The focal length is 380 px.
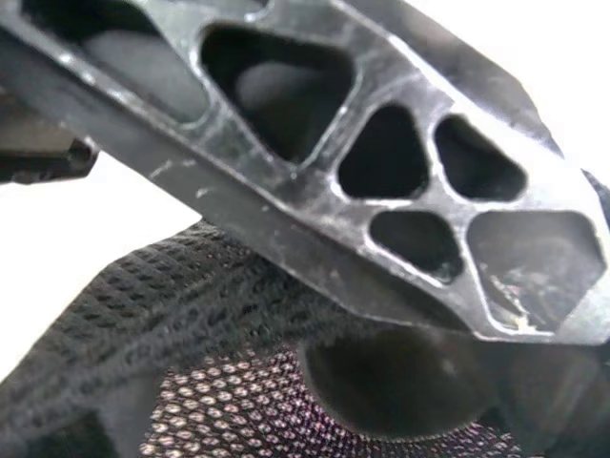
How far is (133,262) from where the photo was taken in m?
0.089

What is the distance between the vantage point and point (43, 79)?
0.053 m

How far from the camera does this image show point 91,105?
0.178 ft
